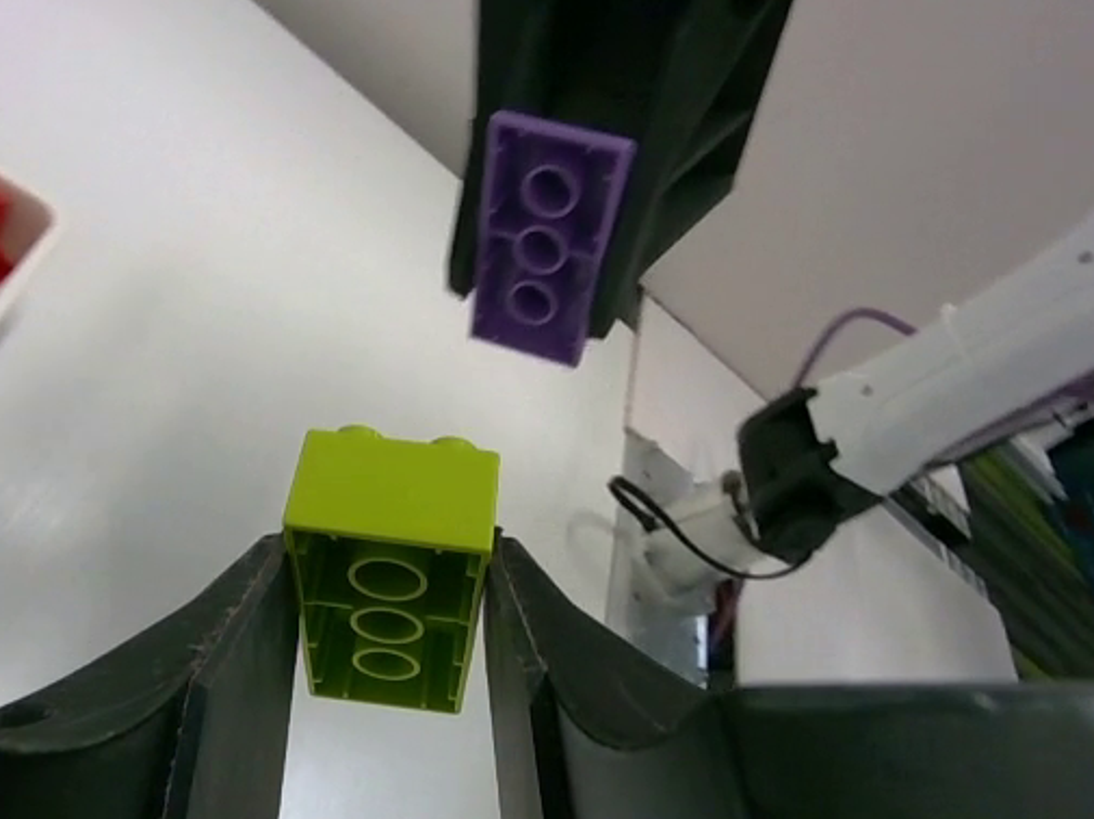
Input: Going sideways from the right border of the picture to the purple brick @ column 557, row 176, would the path cross the yellow-green brick @ column 388, row 518's horizontal position?
Output: no
Input: After trading the spots of the yellow-green brick @ column 388, row 518 and the purple brick @ column 557, row 176, which way would the purple brick @ column 557, row 176 have moved in the picture, right or left?
Output: left
Input: Which of the yellow-green brick @ column 388, row 518 or the purple brick @ column 557, row 176 would a ball rolled straight from the camera at constant speed hit first, if aimed at each in turn?
Output: the yellow-green brick
Input: If a printer prints this photo starting from its top edge, which of the purple brick @ column 557, row 176 or the yellow-green brick @ column 388, row 518 gets printed first?
Output: the purple brick
